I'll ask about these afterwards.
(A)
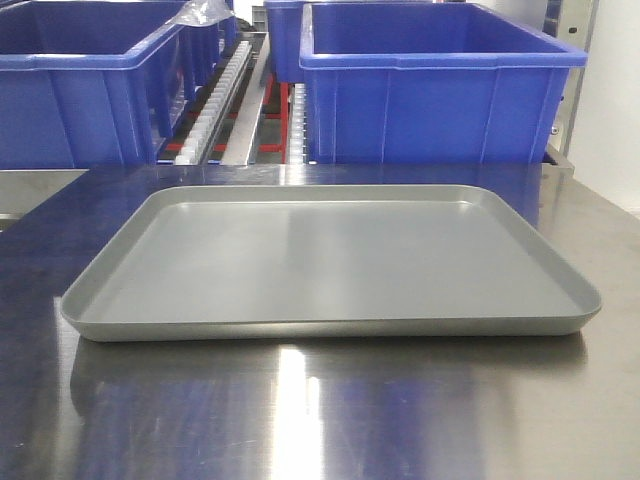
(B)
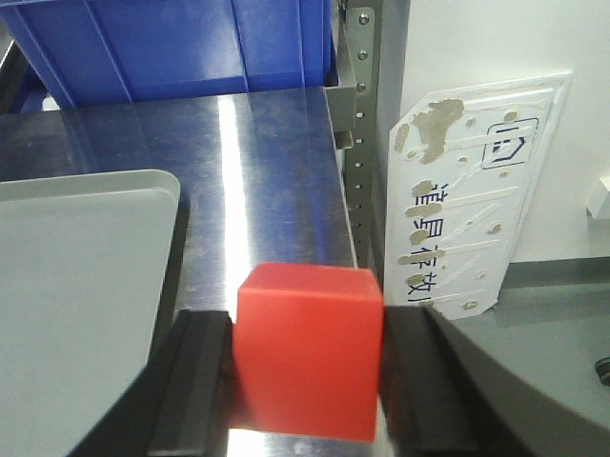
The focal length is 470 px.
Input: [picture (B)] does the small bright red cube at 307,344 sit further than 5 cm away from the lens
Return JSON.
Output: {"result": true}
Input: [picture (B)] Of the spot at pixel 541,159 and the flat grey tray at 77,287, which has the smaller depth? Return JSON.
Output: {"result": "flat grey tray at 77,287"}
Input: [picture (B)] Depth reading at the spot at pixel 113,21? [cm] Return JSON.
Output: {"result_cm": 46.5}
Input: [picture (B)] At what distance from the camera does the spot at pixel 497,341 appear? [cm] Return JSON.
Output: {"result_cm": 118.1}
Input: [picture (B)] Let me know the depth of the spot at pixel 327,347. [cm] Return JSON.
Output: {"result_cm": 9.8}
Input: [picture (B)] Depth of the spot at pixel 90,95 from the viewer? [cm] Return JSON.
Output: {"result_cm": 53.2}
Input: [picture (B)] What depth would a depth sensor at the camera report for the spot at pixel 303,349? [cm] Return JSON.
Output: {"result_cm": 9.8}
